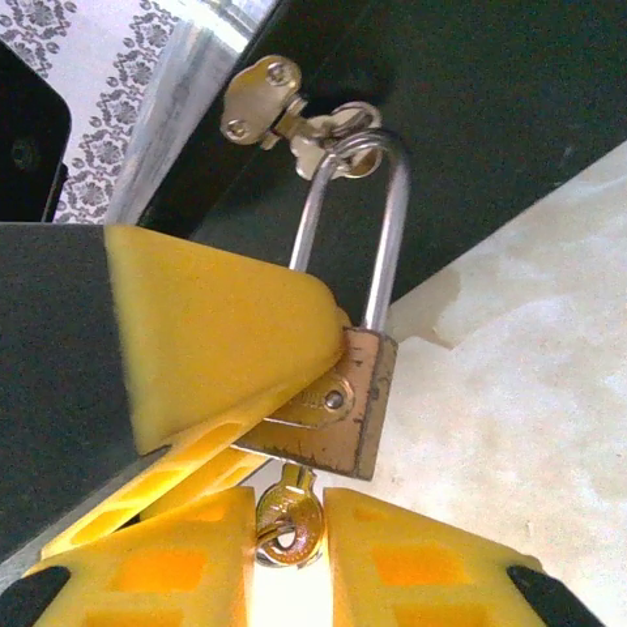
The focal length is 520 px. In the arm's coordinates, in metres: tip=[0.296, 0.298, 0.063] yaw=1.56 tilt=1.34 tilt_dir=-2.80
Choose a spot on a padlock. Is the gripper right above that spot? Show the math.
Padlock: pixel (328, 430)
Spot straight below the gripper: (289, 513)
Offset right in the picture ≈ 0.017 m
Offset up in the picture ≈ 0.008 m
Picture right, in the arm's axes = (cos(yaw), sin(yaw)) = (cos(1.56), sin(1.56)) = (0.011, 1.000)
Picture up, in the arm's axes = (-sin(yaw), cos(yaw)) = (-1.000, 0.011)
Move = offset right × picture right + offset up × picture up = 0.017 × (0.011, 1.000) + 0.008 × (-1.000, 0.011) = (-0.008, 0.017) m
Goal = tip + move = (0.296, 0.298) + (-0.008, 0.017) = (0.288, 0.315) m
Distance to move = √((-0.008)² + 0.017²) = 0.019 m
Lined up (within 0.02 m)? 0.019 < 0.02, so yes
